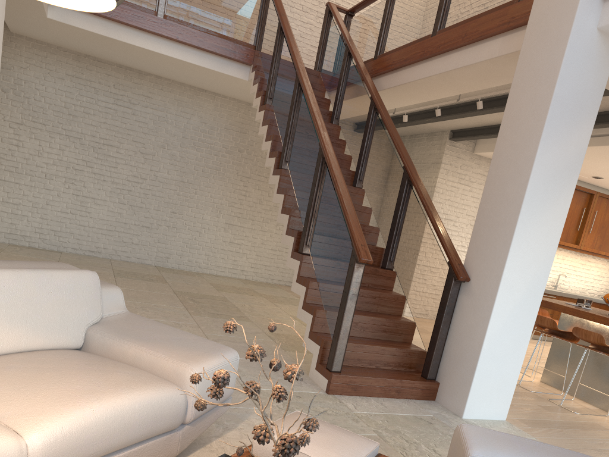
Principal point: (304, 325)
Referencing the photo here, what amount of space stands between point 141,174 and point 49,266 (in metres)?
5.99

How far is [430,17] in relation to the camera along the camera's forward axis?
5.39 metres

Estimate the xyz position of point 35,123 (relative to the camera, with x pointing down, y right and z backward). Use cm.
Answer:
(-288, -384, -740)

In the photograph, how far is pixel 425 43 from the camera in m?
5.27

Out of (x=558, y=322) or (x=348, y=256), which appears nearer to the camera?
(x=348, y=256)

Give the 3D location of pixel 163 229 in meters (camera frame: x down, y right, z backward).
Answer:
(-1.56, -2.29, -8.42)

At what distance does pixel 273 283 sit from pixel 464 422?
19.5 feet

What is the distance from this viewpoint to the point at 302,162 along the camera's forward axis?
499cm

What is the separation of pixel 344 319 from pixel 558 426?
6.82 ft

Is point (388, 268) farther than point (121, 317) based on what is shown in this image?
Yes

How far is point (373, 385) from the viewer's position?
402 cm

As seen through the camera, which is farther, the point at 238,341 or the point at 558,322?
the point at 558,322

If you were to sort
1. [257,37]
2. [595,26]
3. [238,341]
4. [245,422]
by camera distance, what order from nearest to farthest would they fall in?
[245,422] → [595,26] → [238,341] → [257,37]

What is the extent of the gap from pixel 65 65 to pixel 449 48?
545cm

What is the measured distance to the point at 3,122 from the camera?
23.8 feet

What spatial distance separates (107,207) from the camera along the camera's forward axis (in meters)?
8.03

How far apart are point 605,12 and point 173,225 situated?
6520 mm

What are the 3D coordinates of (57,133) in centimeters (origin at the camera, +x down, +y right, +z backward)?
(-278, -359, -753)

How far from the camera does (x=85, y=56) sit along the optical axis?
24.3ft

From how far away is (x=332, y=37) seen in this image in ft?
22.7

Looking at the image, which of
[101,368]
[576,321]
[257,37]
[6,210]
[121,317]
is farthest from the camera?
[6,210]

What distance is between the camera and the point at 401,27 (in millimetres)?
5897

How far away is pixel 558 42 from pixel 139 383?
352cm
